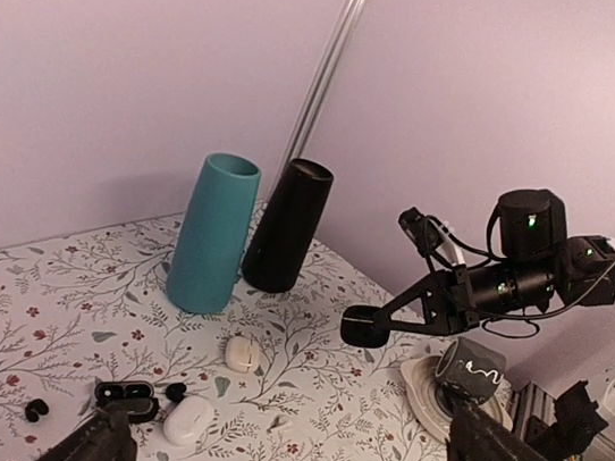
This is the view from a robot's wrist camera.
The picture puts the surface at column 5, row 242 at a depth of 45.1 centimeters.
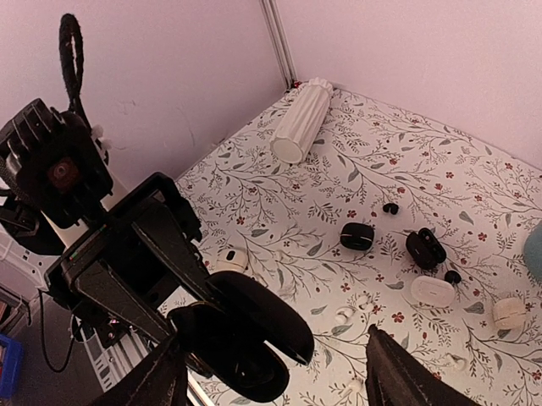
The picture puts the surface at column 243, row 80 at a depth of 76.3 centimeters.
